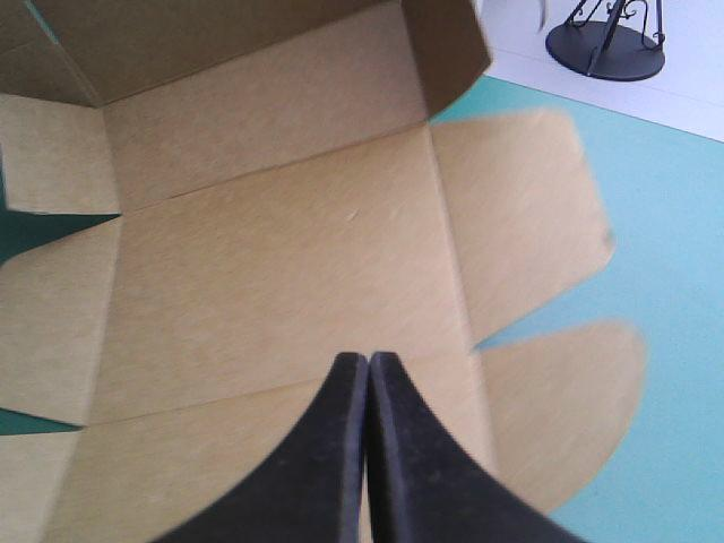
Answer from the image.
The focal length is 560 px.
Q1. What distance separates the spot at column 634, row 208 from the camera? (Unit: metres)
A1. About 0.55 m from the camera.

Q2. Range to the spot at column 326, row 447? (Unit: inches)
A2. It's about 3 in away.

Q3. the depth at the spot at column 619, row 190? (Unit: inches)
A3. 22 in from the camera.

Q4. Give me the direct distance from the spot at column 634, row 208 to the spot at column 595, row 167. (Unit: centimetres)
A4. Around 6 cm.

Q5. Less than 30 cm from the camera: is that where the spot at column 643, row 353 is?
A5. No.

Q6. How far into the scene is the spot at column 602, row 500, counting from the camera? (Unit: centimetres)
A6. Estimated at 36 cm.

